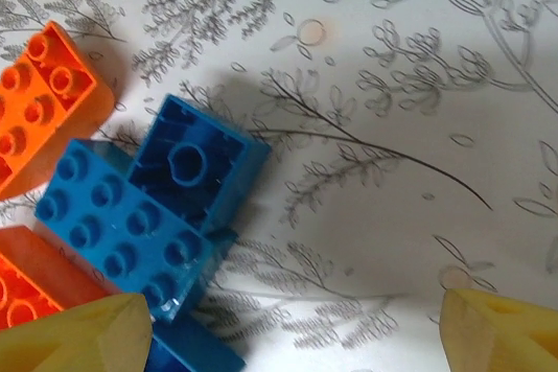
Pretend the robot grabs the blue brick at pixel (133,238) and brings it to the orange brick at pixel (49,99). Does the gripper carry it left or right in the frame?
left
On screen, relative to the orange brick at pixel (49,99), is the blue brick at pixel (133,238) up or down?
down
